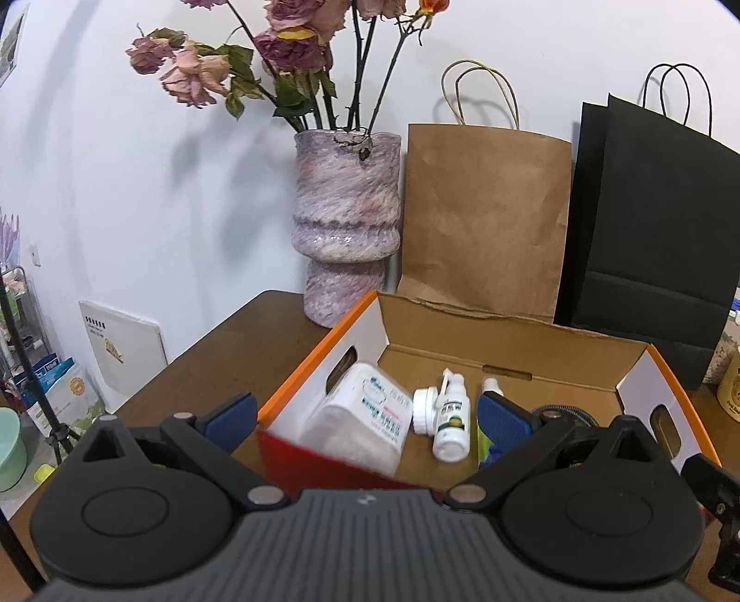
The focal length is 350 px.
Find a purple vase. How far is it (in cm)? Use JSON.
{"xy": [348, 203], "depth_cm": 36.0}
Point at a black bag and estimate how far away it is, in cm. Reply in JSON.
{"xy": [651, 266], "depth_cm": 29.8}
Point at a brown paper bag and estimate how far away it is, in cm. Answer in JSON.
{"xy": [486, 193], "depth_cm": 37.5}
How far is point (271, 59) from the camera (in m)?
0.251
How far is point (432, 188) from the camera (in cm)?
40.4
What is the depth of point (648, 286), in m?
0.307
